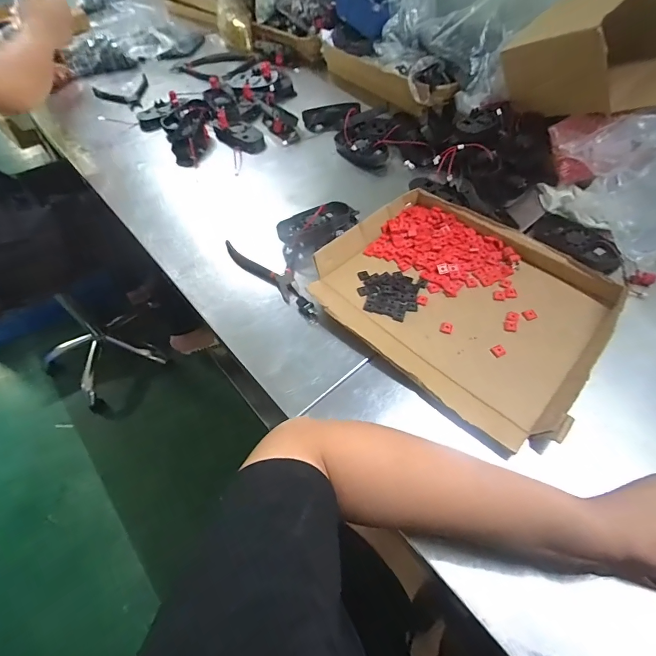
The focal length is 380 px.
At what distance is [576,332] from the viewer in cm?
45.0

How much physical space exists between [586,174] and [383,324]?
1.216 feet

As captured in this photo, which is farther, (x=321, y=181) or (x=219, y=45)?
(x=219, y=45)

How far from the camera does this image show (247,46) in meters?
0.980

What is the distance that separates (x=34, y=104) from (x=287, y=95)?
480 mm

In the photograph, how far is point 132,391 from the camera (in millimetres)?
1320

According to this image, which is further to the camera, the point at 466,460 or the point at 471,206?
the point at 471,206

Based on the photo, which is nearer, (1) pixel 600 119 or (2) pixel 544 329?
(2) pixel 544 329

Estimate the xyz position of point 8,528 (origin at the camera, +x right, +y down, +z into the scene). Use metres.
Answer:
(-0.908, 0.571, 1.094)

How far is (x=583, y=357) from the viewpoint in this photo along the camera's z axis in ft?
1.401

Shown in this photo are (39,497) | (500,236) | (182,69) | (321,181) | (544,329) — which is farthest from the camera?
(39,497)

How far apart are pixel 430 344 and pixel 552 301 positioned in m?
0.164

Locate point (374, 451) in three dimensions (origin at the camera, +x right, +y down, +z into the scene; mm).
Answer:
(40, 107, 333)

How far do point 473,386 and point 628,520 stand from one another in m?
0.175

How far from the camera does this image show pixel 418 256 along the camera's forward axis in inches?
21.03

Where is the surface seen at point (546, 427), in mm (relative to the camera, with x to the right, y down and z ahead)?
(216, 98, 380)

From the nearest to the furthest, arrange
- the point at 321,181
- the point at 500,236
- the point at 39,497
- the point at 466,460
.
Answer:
the point at 466,460
the point at 500,236
the point at 321,181
the point at 39,497

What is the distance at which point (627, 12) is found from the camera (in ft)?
2.326

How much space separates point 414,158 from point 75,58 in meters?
0.907

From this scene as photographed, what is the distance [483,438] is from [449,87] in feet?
2.137

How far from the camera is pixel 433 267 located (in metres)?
0.521

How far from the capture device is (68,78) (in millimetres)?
961

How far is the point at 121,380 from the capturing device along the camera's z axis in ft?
4.338
